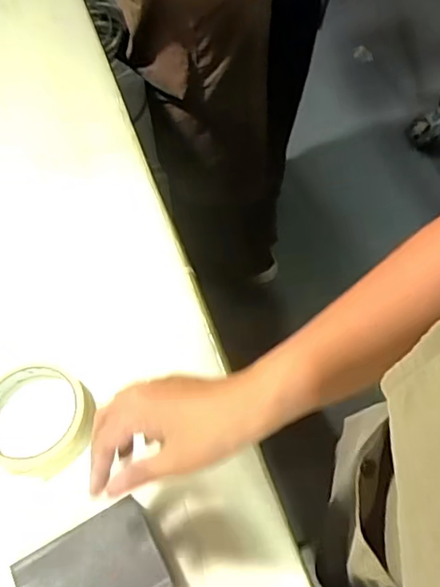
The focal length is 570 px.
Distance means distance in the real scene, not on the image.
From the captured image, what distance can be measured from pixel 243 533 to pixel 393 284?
0.21m

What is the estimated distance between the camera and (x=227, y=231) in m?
1.15

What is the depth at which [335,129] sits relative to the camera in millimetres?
1582

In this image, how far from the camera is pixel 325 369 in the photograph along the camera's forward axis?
1.140 ft

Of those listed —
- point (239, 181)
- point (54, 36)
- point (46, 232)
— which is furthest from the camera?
point (239, 181)

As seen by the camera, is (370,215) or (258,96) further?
(370,215)

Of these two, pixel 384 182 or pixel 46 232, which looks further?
pixel 384 182

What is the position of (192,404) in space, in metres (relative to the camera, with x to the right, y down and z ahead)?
(-0.018, 0.069, 0.354)

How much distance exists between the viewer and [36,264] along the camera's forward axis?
686 mm

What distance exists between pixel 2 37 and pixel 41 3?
0.281 feet

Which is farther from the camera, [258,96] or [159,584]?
[258,96]

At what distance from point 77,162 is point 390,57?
54.18 inches

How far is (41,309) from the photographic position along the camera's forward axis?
696mm

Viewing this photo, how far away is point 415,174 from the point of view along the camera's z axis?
149.7 centimetres

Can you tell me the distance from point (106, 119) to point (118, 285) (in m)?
0.20

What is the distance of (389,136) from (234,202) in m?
0.75

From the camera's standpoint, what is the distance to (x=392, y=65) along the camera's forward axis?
1.70m

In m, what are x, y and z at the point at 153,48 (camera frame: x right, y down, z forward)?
(-0.091, -0.337, 0.772)

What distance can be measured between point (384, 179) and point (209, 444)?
1.29 m

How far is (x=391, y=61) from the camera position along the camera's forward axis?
1.70 metres

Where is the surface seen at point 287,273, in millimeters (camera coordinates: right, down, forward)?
(164, -48, 1401)

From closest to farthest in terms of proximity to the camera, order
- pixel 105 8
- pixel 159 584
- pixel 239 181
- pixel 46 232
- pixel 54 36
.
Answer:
pixel 159 584 → pixel 46 232 → pixel 54 36 → pixel 239 181 → pixel 105 8

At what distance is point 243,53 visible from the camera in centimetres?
75.6
